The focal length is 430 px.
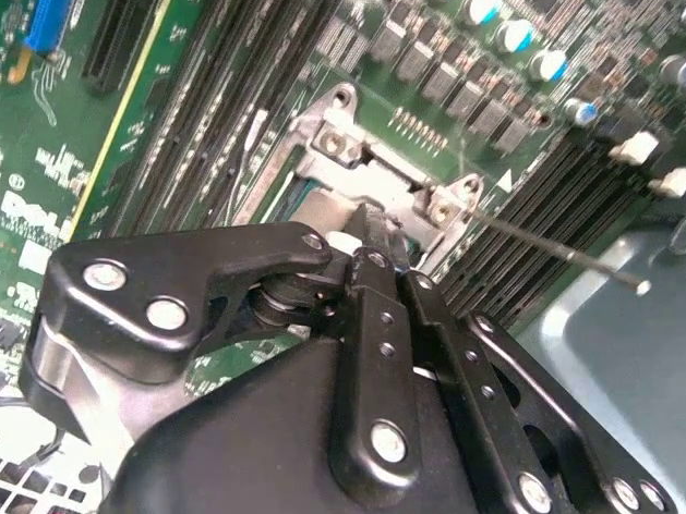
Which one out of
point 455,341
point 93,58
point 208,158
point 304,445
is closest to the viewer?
point 304,445

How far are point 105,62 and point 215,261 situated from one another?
88 millimetres

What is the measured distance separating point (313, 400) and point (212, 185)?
0.351 feet

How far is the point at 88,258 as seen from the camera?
0.231 ft

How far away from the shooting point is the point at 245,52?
135 millimetres

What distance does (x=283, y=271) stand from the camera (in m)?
0.104

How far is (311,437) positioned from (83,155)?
0.458ft

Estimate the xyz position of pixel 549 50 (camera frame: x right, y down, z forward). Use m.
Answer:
(0.066, -0.066, 0.136)

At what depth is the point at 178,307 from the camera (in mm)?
71

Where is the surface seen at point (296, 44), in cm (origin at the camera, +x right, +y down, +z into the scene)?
(-1.5, -6.7, 13.5)

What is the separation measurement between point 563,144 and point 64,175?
180 millimetres

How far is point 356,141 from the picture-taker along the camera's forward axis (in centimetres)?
14.7

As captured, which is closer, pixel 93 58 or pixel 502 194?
pixel 93 58

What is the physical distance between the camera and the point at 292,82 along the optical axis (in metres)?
0.141

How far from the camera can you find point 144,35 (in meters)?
0.135

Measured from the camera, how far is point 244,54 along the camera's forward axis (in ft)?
0.446

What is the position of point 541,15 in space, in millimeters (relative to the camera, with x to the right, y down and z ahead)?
(63, -76, 134)

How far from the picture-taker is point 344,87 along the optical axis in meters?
0.143

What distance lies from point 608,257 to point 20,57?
219 mm

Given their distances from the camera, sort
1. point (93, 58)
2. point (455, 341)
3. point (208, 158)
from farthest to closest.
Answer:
point (208, 158), point (93, 58), point (455, 341)

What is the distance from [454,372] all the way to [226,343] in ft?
0.173

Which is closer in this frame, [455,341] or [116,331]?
[116,331]

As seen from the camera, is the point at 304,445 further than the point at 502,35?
No
